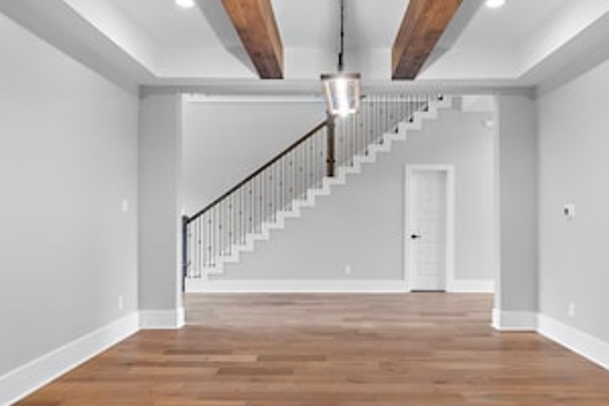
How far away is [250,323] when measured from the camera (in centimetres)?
631

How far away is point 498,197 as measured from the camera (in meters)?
5.81

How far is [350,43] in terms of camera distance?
205 inches

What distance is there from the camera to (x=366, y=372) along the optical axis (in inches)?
167

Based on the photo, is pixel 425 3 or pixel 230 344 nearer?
pixel 425 3

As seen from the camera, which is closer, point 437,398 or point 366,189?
point 437,398

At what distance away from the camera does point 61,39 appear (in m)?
4.19

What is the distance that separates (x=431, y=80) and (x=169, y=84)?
8.88 ft

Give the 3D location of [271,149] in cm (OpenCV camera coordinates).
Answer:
(-61, -104, 1045)

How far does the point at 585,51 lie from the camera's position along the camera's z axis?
437 cm

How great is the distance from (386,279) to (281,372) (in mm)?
4921

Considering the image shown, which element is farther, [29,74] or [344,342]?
[344,342]

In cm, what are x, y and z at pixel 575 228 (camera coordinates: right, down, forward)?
(254, 24, 487)

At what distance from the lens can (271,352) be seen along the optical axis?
4942 mm

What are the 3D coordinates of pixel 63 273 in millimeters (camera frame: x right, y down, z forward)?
(-1870, 551, 4328)

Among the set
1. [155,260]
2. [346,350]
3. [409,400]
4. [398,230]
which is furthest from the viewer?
[398,230]

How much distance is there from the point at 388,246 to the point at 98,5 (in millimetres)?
6108

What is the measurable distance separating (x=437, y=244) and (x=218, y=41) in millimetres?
5460

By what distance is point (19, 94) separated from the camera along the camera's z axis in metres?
3.72

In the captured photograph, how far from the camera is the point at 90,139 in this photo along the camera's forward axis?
4.80m

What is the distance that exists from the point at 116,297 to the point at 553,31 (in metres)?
4.70

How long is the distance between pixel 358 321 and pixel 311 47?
3.19 meters

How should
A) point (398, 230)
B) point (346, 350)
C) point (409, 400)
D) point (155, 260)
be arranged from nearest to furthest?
point (409, 400), point (346, 350), point (155, 260), point (398, 230)
